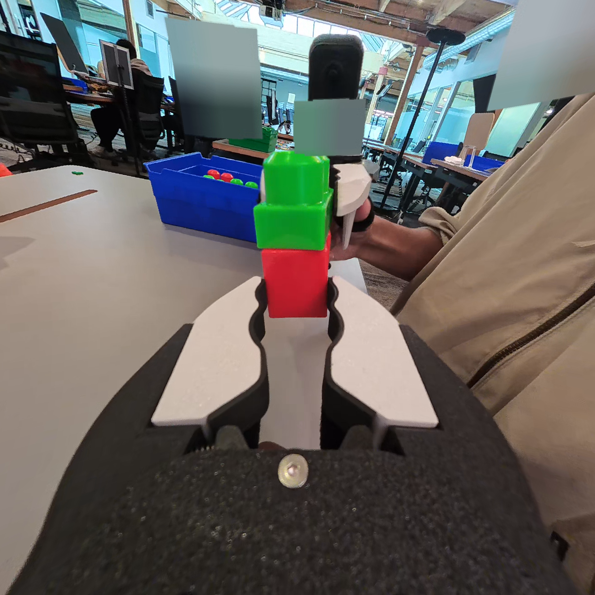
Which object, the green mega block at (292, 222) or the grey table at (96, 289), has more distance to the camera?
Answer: grey table
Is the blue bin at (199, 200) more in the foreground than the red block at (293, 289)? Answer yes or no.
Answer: No
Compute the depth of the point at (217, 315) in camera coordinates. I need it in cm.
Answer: 9.7
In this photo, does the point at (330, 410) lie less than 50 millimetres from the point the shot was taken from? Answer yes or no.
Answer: No
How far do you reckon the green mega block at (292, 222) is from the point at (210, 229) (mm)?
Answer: 419
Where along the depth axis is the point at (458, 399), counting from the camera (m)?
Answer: 0.067
